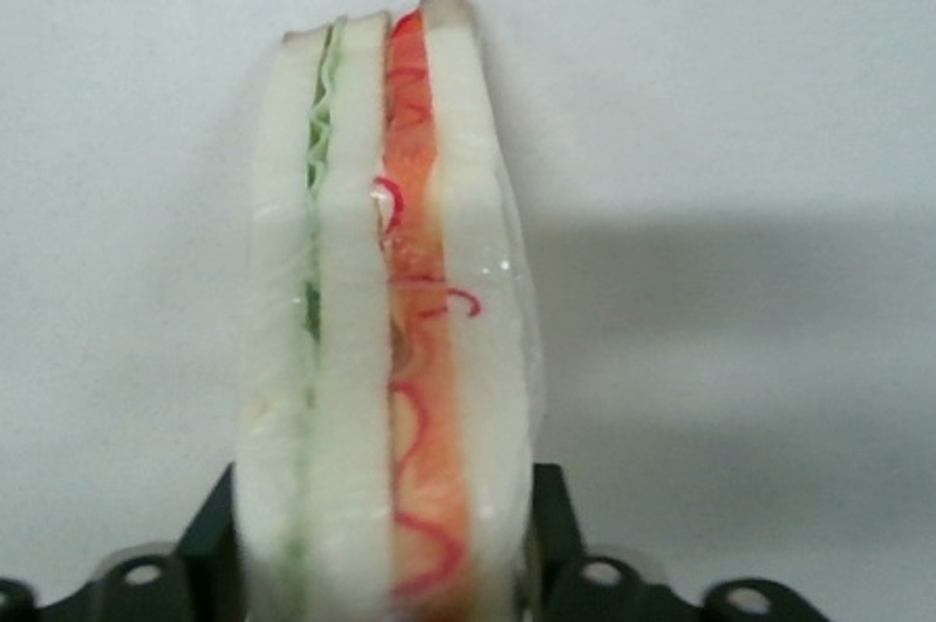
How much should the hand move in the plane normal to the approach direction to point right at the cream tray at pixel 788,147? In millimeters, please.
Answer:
93 mm to the right, then 69 mm up
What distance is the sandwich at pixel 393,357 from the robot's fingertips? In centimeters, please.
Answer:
4.6 cm
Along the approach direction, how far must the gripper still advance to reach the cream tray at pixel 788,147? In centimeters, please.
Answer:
4.7 cm
